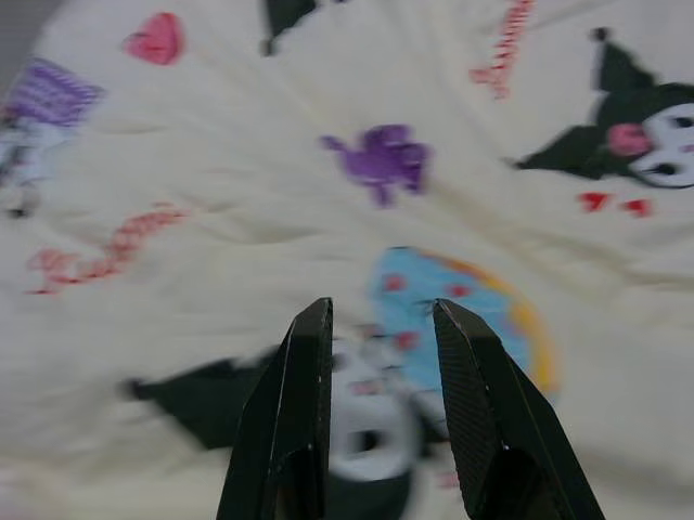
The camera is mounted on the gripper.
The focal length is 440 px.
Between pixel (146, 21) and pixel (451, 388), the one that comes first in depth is pixel (451, 388).
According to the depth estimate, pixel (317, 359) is 83 millimeters from the camera.
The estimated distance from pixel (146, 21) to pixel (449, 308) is 546 millimeters.
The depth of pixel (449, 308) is 108 millimeters.
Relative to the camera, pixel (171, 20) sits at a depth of 505 millimeters.
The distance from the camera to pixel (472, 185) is 411 millimeters.
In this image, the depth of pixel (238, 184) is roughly 404 millimeters.
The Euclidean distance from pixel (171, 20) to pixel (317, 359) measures 547 millimeters.
